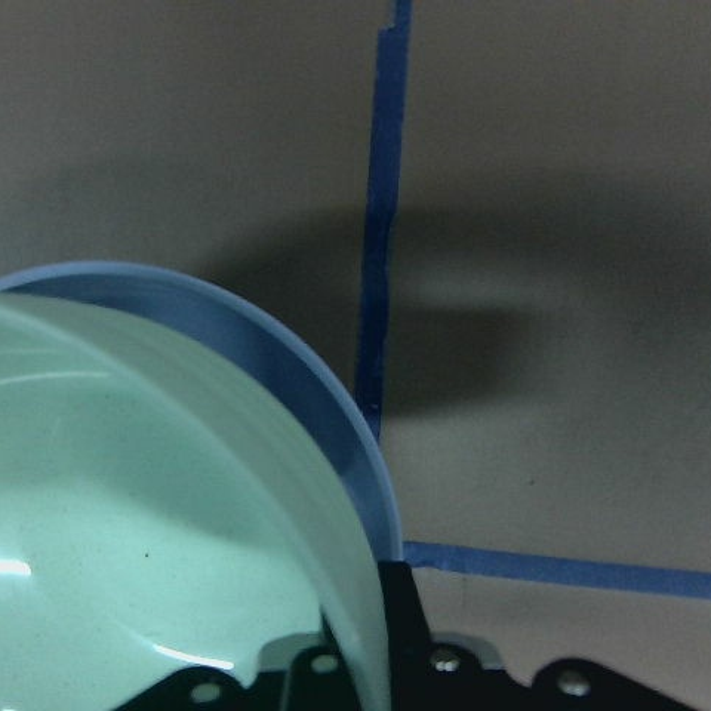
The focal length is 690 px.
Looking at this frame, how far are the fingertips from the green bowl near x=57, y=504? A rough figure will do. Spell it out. nine centimetres
